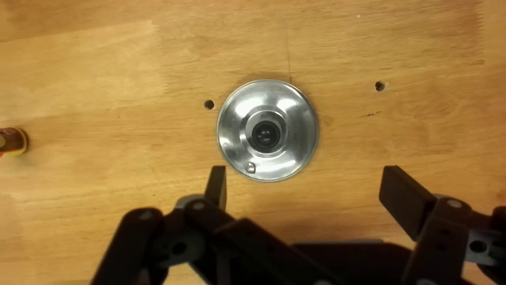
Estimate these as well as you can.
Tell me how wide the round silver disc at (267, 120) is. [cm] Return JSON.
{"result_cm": 9.5}
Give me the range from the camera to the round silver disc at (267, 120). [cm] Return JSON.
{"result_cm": 25.6}
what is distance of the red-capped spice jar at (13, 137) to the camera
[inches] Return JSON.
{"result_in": 11.2}
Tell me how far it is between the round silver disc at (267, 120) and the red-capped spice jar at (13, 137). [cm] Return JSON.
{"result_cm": 25.0}
